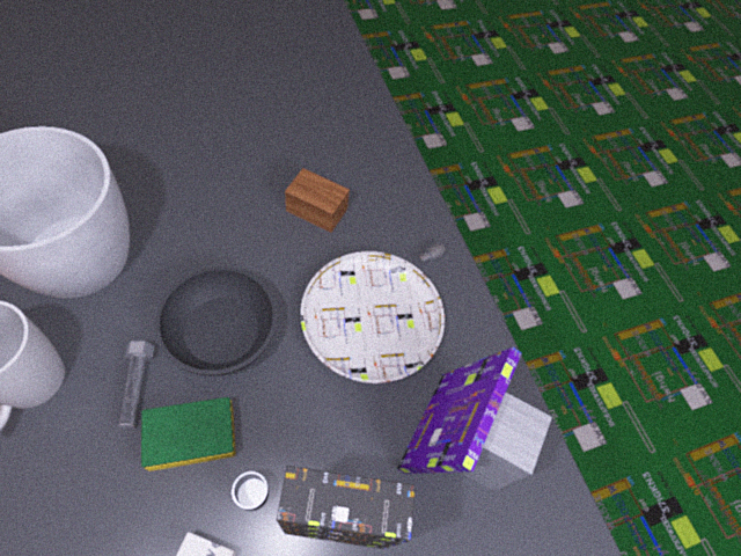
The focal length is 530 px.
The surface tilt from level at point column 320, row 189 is 0°.
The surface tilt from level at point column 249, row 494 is 0°.
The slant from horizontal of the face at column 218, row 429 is 0°.
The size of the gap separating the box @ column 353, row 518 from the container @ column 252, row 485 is 2.2 cm.
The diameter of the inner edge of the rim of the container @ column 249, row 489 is 3.0 cm.
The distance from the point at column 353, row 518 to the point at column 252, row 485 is 18.7 cm.
